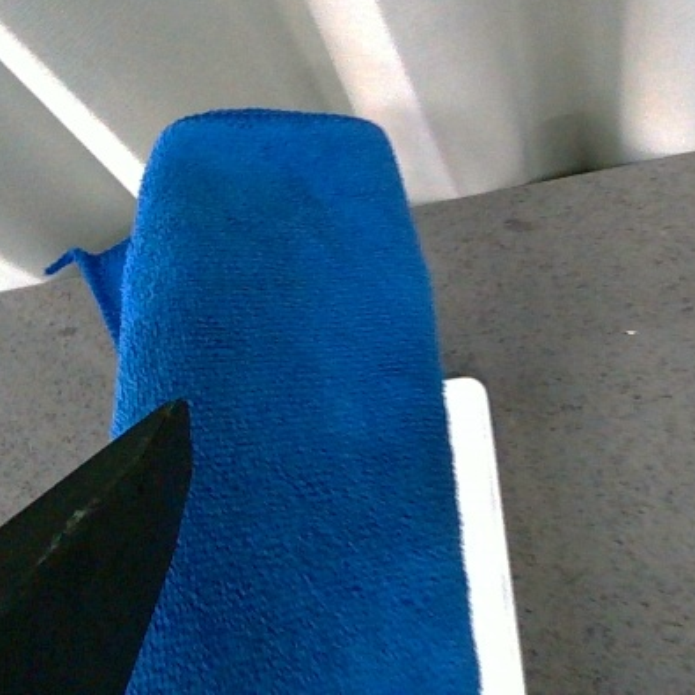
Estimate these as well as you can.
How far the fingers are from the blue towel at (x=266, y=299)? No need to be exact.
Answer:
Distance is 0.12 m.
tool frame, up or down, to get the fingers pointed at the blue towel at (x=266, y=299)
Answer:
You'd move down.
